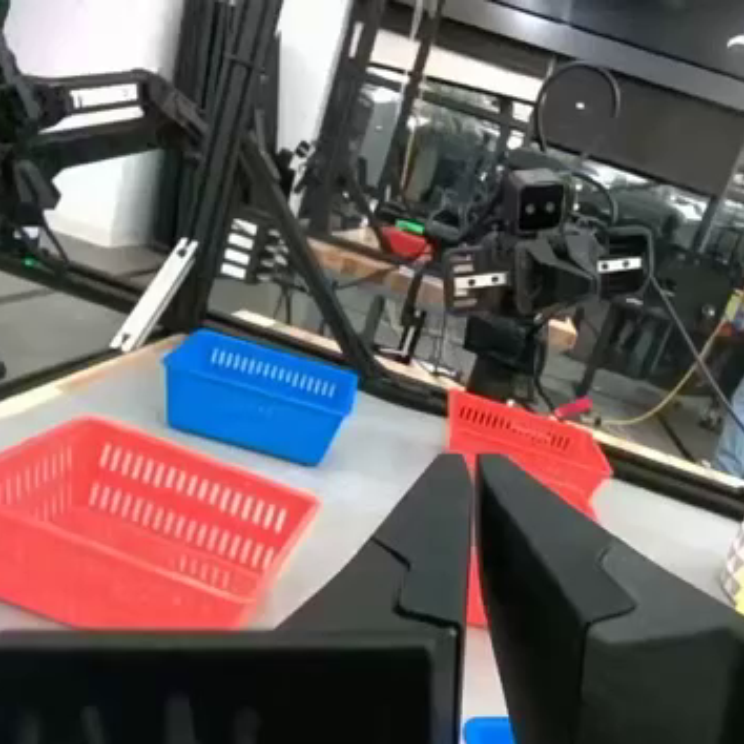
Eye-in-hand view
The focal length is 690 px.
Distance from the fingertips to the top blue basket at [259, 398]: 436 millimetres.
